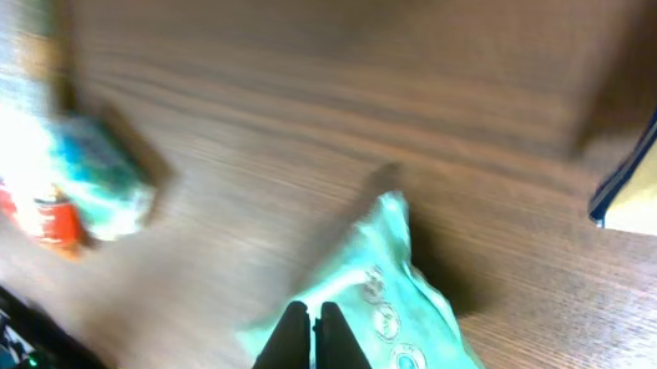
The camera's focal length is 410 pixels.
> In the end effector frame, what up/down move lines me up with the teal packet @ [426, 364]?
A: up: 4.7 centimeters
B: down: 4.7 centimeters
B: down: 4.7 centimeters
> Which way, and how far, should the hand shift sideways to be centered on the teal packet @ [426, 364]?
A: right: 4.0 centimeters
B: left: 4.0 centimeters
A: right: 4.0 centimeters
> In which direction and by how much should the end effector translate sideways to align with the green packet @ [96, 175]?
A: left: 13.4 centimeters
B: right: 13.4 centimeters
A: left: 13.4 centimeters
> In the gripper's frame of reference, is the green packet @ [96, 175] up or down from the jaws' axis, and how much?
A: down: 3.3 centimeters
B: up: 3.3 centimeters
A: down: 3.3 centimeters
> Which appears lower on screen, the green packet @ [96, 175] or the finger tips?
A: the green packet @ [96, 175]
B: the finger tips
B: the finger tips
